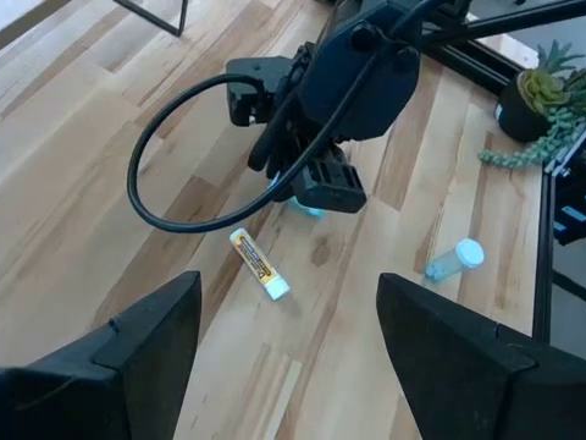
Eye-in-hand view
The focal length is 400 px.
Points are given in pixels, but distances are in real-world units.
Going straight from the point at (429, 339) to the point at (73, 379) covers 7 centimetres.
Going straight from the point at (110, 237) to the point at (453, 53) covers 57 centimetres.
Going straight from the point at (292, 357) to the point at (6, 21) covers 33 centimetres.
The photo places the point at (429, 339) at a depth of 8 centimetres.
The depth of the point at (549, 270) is 50 centimetres.
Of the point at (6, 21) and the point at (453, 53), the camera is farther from the point at (453, 53).
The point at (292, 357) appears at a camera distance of 35 centimetres.
